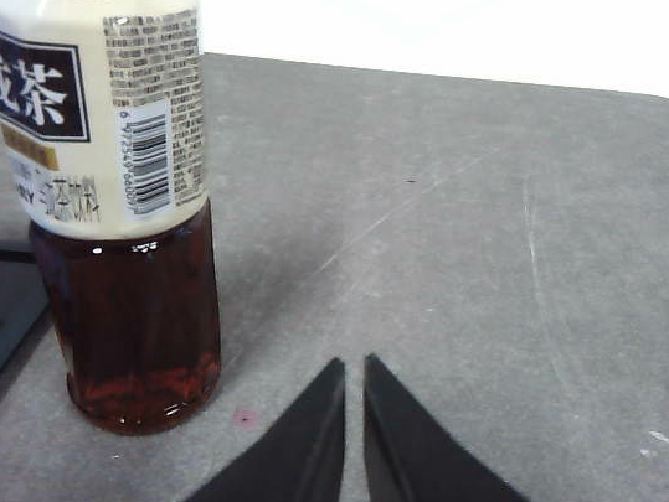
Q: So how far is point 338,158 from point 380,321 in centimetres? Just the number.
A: 20.0
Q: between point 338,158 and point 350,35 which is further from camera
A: point 350,35
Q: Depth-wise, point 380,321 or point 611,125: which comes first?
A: point 380,321
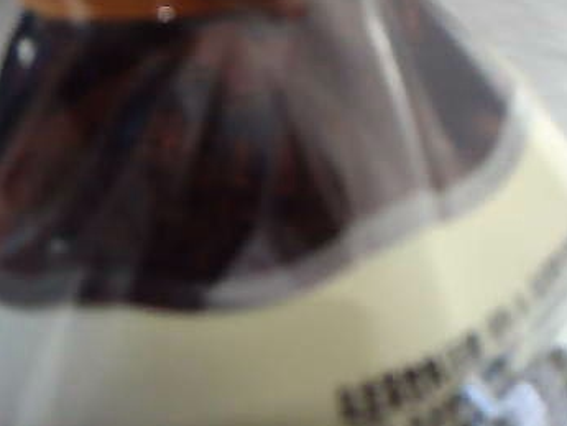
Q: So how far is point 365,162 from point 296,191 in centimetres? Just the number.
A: 7.4
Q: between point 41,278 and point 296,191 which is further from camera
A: point 296,191
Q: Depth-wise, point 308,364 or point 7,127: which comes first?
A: point 308,364
